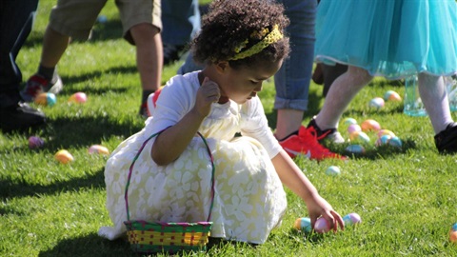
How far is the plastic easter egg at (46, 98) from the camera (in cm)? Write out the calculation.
Edge pixels: (35, 98), (56, 100)
True size ≈ 15.2 cm
Size in the image = √((56 − 35)² + (100 − 98)²) = 21 px
Focal length ≈ 1610 px
Distance from the camera = focal length × true size / size in the image = 1610 × 15.2 / 21 = 1165.3 cm
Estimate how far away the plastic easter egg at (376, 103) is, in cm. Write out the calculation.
Edge pixels: (369, 102), (384, 102)
True size ≈ 11.1 cm
Size in the image = 384 − 369 = 15 px
Distance from the camera = focal length × true size / size in the image = 1610 × 11.1 / 15 = 1191.4 cm
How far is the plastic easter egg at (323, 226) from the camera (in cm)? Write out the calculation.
Edge pixels: (314, 226), (329, 226)
True size ≈ 6.5 cm
Size in the image = 329 − 314 = 15 px
Distance from the camera = focal length × true size / size in the image = 1610 × 6.5 / 15 = 697.7 cm
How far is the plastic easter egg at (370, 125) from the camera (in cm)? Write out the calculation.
Edge pixels: (360, 125), (380, 125)
True size ≈ 12.6 cm
Size in the image = 380 − 360 = 20 px
Distance from the camera = focal length × true size / size in the image = 1610 × 12.6 / 20 = 1014.3 cm
